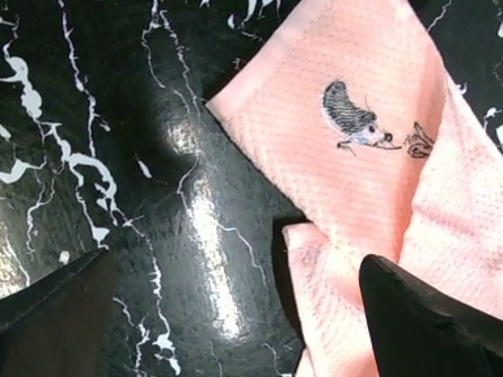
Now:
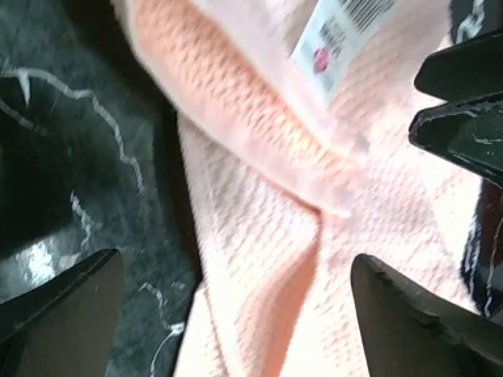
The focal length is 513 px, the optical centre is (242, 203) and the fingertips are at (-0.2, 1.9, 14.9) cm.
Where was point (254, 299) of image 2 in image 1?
[346, 364]
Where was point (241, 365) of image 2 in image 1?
out of view
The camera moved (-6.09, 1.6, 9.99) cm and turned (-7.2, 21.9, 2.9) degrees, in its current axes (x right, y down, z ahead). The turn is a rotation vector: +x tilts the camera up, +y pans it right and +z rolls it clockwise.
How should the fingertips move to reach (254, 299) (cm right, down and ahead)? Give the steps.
Same point in image 1: (346, 364)
Lens distortion: small
Without the rotation = (346, 364) rotated by (7.2, -21.9, -2.9) degrees = (153, 294)
Disparity in x = 153 − 254 = -101 px
Pixels from centre = 153 − 242 = -89 px
Depth = (focal length × move right − pixels from centre × move ahead) / disparity = (513 × (-6.09) − (-89) × 9.99) / (-101) = (-3124.17 − (-889.11)) / (-101) = -2235.06 / (-101) = 22.1 cm
Right of the camera = (x − centre x) × depth / focal length = (254 − 242) × 22.1 / 513 = 0.5 cm
Down from the camera = (y − centre y) × depth / focal length = (299 − 203) × 22.1 / 513 = 4.1 cm
Offset = (right, down, depth) − fingertips = (0.5, 4.1, 22.1) − (-0.2, 1.9, 14.9) = (0.7, 2.2, 7.2) cm
Would the fingertips close on that exact spot? no
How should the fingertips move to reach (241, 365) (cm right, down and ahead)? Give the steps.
Same point in image 1: out of view, so can't triangulate
Estimated depth ≈ 22.0 cm
Right of the camera = (x − centre x) × depth / focal length = (241 − 242) × 22.0 / 513 = 0.0 cm
Down from the camera = (y − centre y) × depth / focal length = (365 − 203) × 22.0 / 513 = 6.9 cm
Offset = (right, down, depth) − fingertips = (0.0, 6.9, 22.0) − (-0.2, 1.9, 14.9) = (0.2, 5.0, 7.1) cm
Would the fingertips close on that exact spot? no
